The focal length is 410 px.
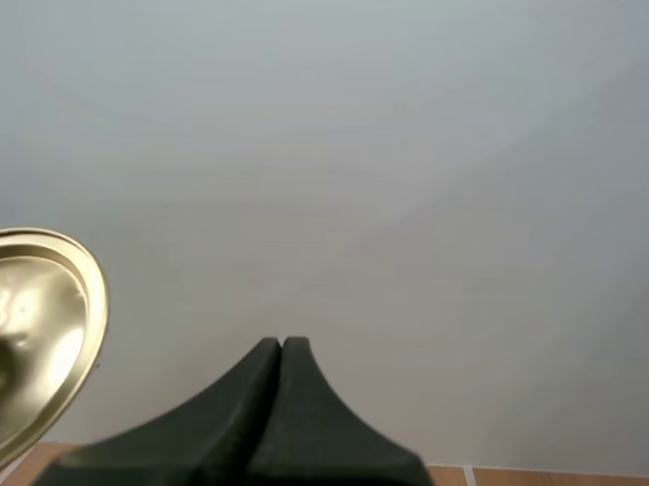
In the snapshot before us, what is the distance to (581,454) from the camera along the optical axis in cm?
51.8

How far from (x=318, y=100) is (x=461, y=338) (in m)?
0.302

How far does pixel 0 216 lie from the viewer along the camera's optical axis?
0.443 metres

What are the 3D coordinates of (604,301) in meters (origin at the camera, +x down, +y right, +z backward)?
(0.063, 0.301, -0.430)

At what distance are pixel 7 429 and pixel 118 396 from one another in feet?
1.132

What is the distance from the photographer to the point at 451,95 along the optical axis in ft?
1.164

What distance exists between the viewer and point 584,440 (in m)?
0.509

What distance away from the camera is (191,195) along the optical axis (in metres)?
0.413

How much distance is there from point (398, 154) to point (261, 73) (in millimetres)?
142

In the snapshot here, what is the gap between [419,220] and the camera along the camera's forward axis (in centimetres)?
40.6

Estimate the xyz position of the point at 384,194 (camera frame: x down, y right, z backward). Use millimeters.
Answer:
(-48, 58, -397)

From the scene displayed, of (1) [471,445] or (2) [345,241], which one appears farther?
(1) [471,445]

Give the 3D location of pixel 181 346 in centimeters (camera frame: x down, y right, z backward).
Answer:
(12.7, -17.6, -50.1)

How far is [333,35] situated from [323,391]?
0.327 meters

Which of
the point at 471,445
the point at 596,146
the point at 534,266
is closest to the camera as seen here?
the point at 596,146

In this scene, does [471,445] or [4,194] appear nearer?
[4,194]

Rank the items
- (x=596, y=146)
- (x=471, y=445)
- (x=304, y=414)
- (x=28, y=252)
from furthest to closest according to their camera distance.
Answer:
(x=471, y=445) → (x=596, y=146) → (x=28, y=252) → (x=304, y=414)

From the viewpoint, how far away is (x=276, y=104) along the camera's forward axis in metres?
0.367

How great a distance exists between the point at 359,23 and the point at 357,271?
0.770 feet

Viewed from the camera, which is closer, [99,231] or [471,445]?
[99,231]

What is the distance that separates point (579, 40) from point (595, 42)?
14 mm

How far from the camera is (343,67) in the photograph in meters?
0.350

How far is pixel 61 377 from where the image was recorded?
0.810ft
